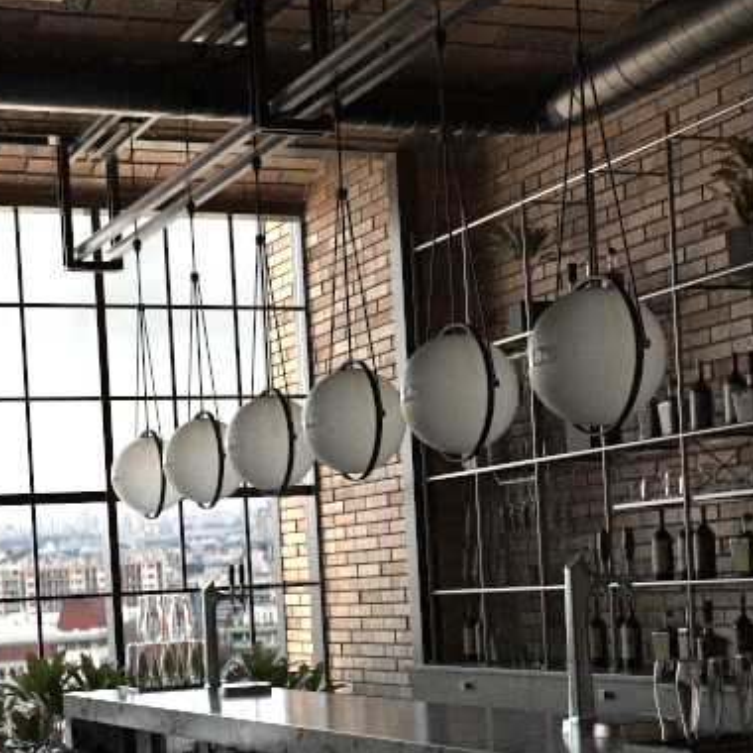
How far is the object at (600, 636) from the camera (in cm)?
776.8
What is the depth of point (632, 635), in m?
7.472
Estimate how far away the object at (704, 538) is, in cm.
698.8
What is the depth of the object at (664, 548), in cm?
726.4
